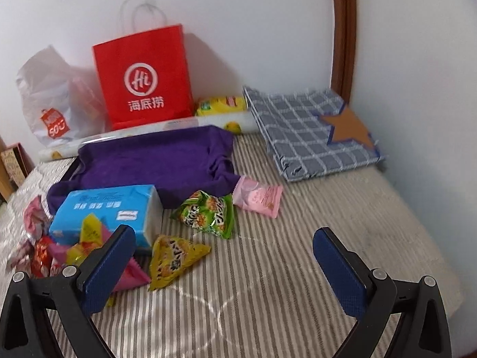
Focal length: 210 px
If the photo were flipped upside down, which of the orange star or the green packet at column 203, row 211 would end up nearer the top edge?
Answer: The green packet
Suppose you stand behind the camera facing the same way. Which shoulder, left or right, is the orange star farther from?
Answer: Left
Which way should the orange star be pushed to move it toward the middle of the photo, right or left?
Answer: Left
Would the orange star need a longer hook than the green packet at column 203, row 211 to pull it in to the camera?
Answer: Yes
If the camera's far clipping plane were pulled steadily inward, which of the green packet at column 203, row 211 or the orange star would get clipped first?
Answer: The orange star
